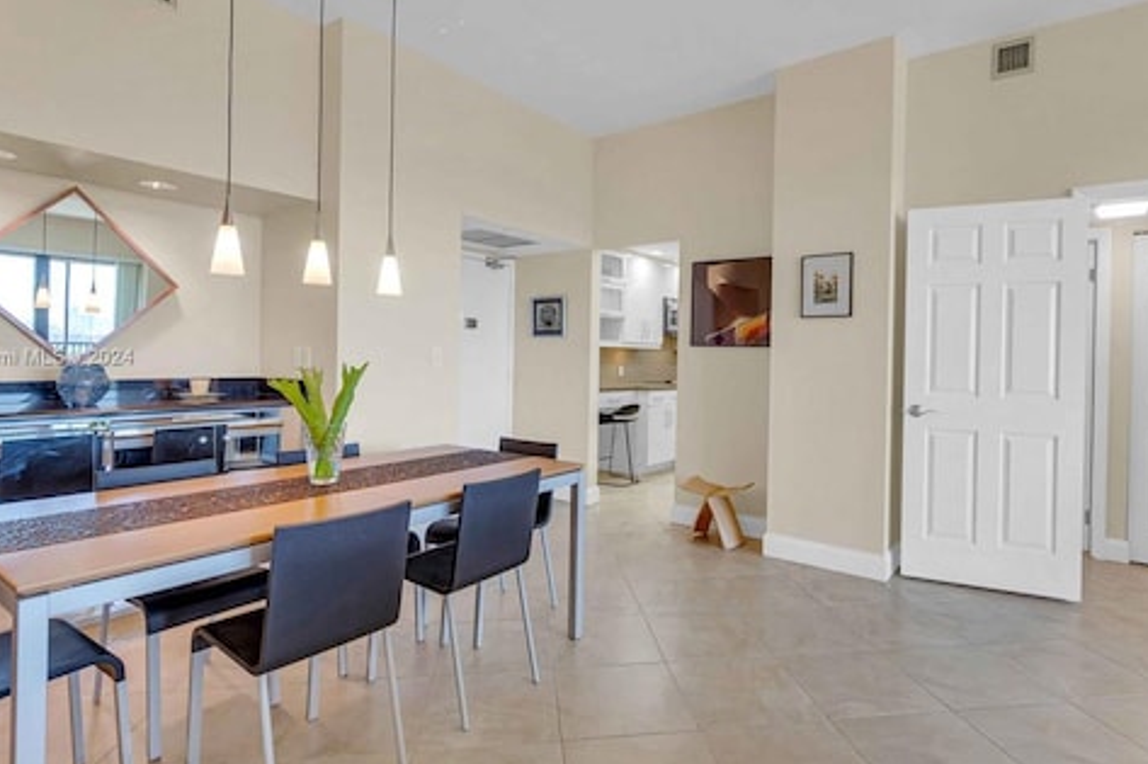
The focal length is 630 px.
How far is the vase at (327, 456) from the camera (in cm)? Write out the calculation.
Edge pixels: (330, 436), (329, 485)
Actual span ≈ 17.8 cm
Apparent span = √((330 - 329)² + (485 - 436)²) = 49 px
Depth = focal length · actual span / apparent span = 630 · 17.8 / 49 = 228.9 cm
